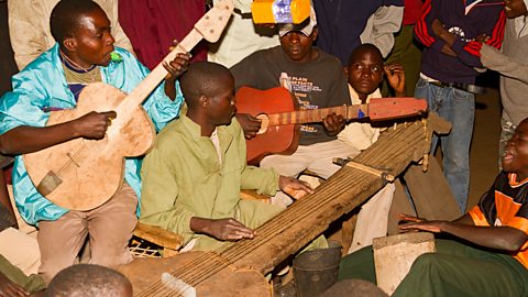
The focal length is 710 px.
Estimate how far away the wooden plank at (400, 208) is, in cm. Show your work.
Opposite edges: (399, 179), (388, 235)
True span ≈ 40.2 cm
Apparent span = sqrt((399 - 388)^2 + (235 - 179)^2) = 57 px
Distance = focal length * true span / apparent span = 710 * 40.2 / 57 = 500.7 cm
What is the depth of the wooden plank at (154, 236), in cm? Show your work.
Opposite edges: (135, 226), (182, 245)
True span ≈ 25.8 cm
Apparent span = sqrt((182 - 135)^2 + (245 - 226)^2) = 51 px
Distance = focal length * true span / apparent span = 710 * 25.8 / 51 = 359.2 cm
